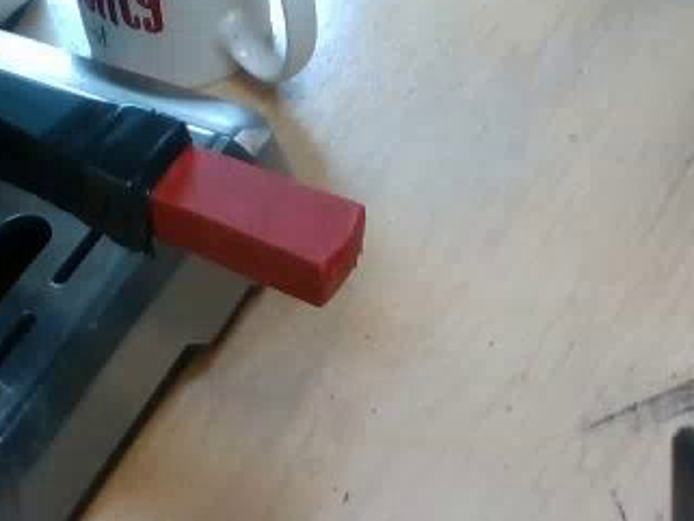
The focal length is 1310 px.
[request] What's the depth of the worktop at [580, 126] in this frame? Answer in a sentence.
[reply] I'd say 52.2 cm.
[request] Next, the distance between the worktop at [580, 126] and the spot at pixel [225, 81]. Tell me briefly.
[reply] 14.8 cm
[request] Which is farther out, the spot at pixel [247, 78] or the spot at pixel [102, 305]? Answer in a sentence.
[reply] The more distant is the spot at pixel [247, 78].
[request] what's the real distance the spot at pixel [288, 275] to the spot at pixel [135, 334]
Tell me briefly.
[reply] Close to 12.6 cm.
